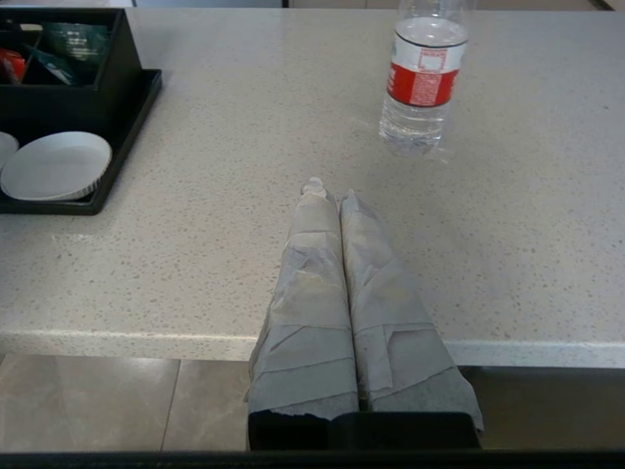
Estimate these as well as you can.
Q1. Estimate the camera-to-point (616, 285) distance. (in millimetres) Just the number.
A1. 348

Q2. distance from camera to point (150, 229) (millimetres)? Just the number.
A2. 374

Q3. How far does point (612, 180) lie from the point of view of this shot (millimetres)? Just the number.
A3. 430

